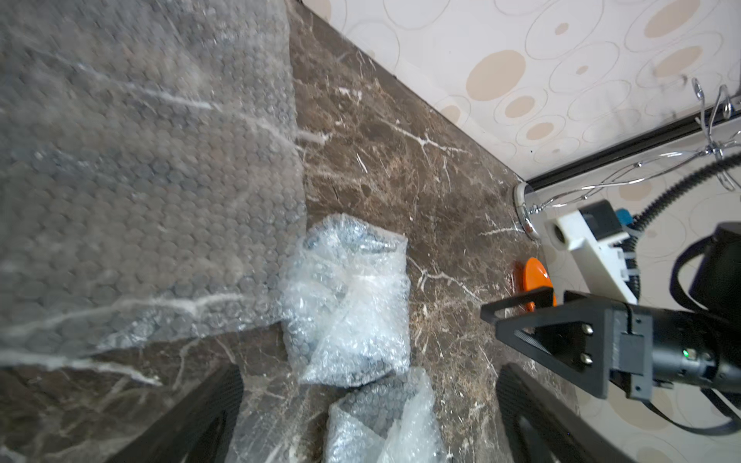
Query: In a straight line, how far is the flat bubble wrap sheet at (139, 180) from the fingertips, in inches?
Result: around 8.2 inches
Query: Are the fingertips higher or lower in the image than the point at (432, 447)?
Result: higher
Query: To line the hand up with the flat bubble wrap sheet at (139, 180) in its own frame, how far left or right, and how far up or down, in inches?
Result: left 6.6 inches; up 1.3 inches
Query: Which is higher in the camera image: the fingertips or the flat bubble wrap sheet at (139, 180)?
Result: the flat bubble wrap sheet at (139, 180)
